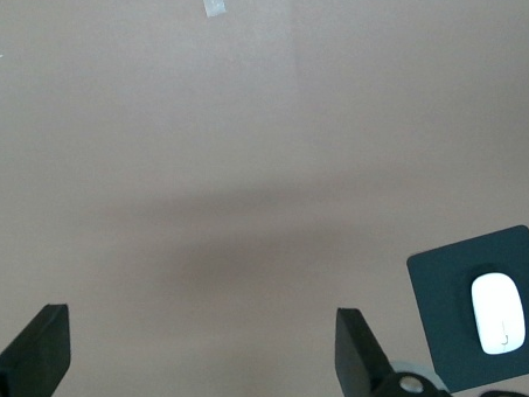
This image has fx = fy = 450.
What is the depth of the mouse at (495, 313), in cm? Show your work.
Physical span ≈ 6.0 cm
Endpoints: (476, 317), (523, 308)
Apparent span = √((523 − 476)² + (317 − 308)²) = 48 px
Depth = focal length × physical span ÷ apparent span = 450 × 6.0 ÷ 48 = 56.2 cm
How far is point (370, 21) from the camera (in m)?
0.55
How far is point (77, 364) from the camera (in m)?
0.63
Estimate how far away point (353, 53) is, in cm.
56.0
